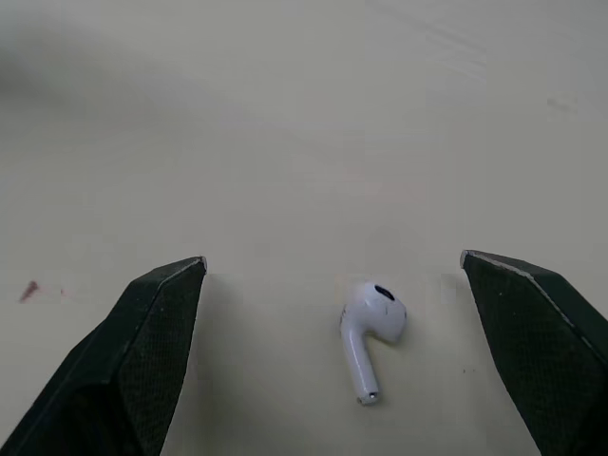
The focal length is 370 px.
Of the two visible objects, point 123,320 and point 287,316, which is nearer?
point 123,320

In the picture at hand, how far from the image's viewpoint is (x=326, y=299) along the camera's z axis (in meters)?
0.111

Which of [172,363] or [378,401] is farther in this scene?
[378,401]

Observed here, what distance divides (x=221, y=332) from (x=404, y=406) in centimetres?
5.3

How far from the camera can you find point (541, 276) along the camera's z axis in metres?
0.073

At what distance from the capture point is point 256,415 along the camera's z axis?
0.304 feet

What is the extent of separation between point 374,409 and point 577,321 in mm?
55

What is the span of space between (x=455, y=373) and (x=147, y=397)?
7.9 centimetres

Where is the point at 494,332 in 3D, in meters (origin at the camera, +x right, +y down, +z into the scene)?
(0.045, 0.024, 0.085)

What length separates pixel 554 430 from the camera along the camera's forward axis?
6.5 centimetres

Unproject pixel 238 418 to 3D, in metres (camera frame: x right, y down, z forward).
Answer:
(-0.016, 0.047, 0.092)

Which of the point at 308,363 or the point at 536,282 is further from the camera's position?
the point at 308,363

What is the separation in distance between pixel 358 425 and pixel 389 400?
11 mm

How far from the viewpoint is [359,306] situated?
108mm

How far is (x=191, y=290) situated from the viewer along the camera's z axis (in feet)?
0.309

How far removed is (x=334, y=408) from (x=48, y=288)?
8.9 centimetres

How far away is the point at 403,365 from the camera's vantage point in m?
0.102

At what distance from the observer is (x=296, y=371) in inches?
3.94

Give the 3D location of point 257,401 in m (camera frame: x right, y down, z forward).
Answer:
(-0.012, 0.044, 0.095)

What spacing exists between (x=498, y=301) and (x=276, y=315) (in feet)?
0.192

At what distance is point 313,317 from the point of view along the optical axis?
4.27 inches
